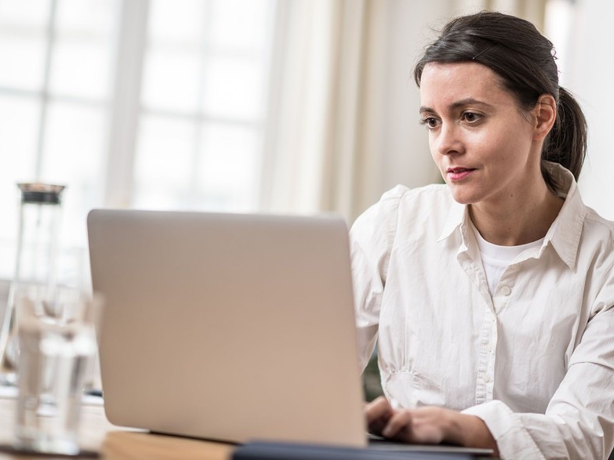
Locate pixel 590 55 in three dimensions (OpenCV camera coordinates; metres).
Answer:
(1.35, -0.83, 4.09)

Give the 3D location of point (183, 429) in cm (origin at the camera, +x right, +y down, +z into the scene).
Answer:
(-15, 24, 105)

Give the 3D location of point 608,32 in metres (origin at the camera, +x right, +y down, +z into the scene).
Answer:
(1.40, -0.92, 4.00)

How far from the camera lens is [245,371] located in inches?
37.9

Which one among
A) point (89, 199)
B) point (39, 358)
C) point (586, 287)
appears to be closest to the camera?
point (39, 358)

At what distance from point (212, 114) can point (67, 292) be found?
10.7ft

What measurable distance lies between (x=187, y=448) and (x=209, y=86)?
3.27 metres

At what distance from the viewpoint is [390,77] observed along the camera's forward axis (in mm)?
4259

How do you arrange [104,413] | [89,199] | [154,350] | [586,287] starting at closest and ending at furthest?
[154,350], [104,413], [586,287], [89,199]

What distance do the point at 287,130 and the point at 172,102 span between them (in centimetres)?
54

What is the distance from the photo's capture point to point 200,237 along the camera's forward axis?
98cm

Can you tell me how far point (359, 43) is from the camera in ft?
13.5

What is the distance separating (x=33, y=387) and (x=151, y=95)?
10.7ft

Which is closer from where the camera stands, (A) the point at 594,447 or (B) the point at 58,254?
(A) the point at 594,447

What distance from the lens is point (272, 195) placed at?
4.13m

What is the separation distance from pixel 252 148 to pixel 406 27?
0.97m

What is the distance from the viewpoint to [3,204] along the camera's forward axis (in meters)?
3.73

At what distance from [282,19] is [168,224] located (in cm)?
332

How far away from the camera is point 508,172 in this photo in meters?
1.53

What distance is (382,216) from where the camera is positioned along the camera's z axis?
1.66m

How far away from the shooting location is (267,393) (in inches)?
37.5

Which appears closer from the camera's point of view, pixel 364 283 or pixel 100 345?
pixel 100 345
